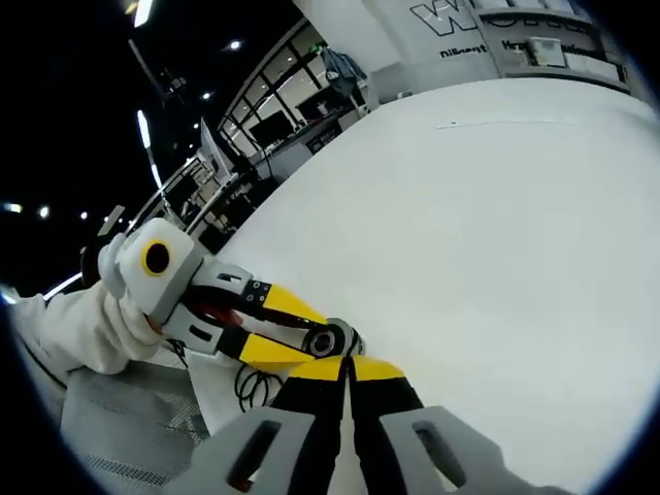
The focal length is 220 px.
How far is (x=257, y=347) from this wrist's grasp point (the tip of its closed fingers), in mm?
58

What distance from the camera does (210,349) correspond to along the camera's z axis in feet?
0.390

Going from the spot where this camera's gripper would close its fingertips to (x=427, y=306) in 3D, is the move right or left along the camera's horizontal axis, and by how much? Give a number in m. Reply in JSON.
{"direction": "right", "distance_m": 0.053}

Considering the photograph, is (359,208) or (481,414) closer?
(481,414)

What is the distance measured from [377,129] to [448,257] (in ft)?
1.713

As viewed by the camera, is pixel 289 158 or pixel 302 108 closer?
pixel 289 158

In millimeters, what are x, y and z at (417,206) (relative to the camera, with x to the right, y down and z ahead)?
(78, -48, 212)

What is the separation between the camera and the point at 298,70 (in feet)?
8.856

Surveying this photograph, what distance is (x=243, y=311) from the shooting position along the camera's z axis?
6.45 inches

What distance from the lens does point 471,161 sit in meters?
0.215

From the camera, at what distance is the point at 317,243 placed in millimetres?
266

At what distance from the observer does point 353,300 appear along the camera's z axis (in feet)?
0.570

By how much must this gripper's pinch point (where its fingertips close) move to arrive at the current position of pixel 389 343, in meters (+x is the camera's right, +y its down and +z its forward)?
(0.027, -0.003, 0.005)

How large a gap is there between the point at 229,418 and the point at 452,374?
195 millimetres

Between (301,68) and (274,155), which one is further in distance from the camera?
(301,68)

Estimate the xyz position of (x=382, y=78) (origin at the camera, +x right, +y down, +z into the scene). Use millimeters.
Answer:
(433, -1848, 1740)

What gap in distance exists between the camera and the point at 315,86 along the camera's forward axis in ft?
9.323

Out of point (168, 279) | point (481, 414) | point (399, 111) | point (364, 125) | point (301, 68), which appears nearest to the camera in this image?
point (481, 414)

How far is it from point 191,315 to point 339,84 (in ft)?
8.301

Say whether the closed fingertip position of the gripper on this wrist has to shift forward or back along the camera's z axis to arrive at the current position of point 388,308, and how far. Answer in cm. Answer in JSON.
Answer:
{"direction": "forward", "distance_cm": 2.5}

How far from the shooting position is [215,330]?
12.8 centimetres

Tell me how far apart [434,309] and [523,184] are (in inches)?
6.11

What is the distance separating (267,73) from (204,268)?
4.602 metres

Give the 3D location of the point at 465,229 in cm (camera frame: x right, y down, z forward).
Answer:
(10.2, -1.9, 15.8)

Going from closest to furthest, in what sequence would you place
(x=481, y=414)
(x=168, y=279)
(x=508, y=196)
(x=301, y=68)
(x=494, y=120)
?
(x=481, y=414) < (x=168, y=279) < (x=508, y=196) < (x=494, y=120) < (x=301, y=68)

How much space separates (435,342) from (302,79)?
412.7 cm

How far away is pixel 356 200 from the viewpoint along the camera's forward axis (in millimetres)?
291
